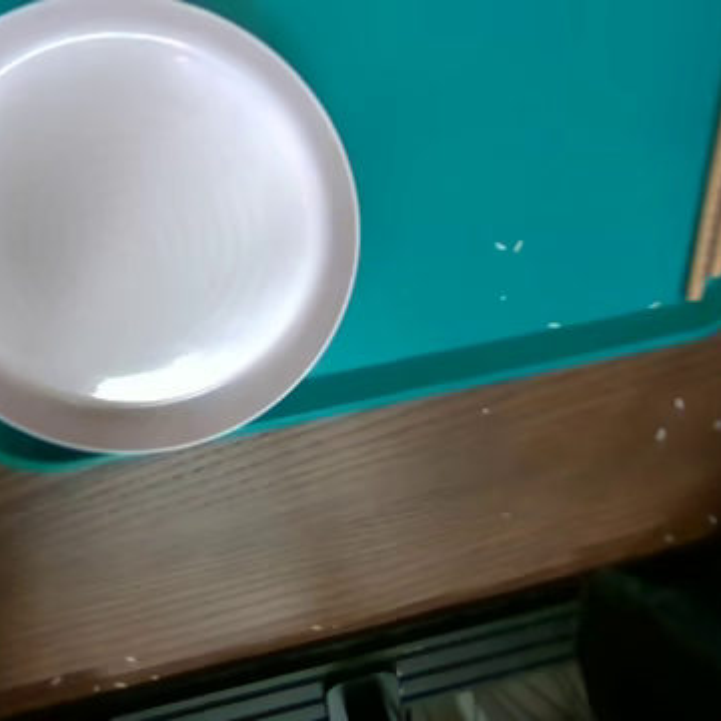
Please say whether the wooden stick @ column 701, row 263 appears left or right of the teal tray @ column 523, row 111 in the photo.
right

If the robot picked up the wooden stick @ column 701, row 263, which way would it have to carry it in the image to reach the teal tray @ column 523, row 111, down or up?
up

